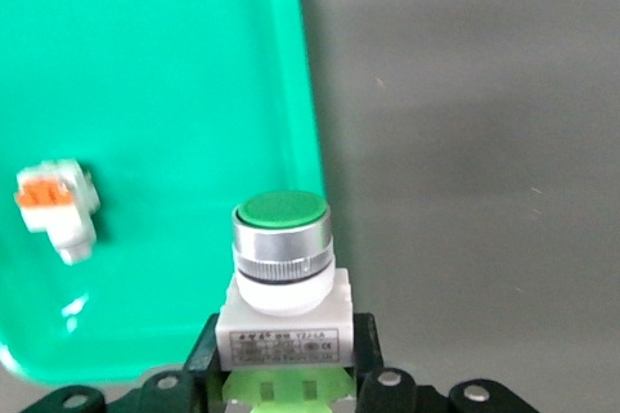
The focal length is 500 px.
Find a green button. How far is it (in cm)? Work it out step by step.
Pixel: (278, 209)
Opposite edges: (238, 209), (326, 209)
Apparent span = 326 - 238 = 88 px
Actual span: about 2.5 cm
Depth = focal length * actual span / apparent span = 500 * 2.5 / 88 = 14.2 cm
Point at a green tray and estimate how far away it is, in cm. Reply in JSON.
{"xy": [107, 25], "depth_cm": 29.0}
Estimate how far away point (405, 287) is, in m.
0.376
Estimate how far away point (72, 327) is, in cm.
40.2
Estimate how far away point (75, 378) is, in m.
0.390
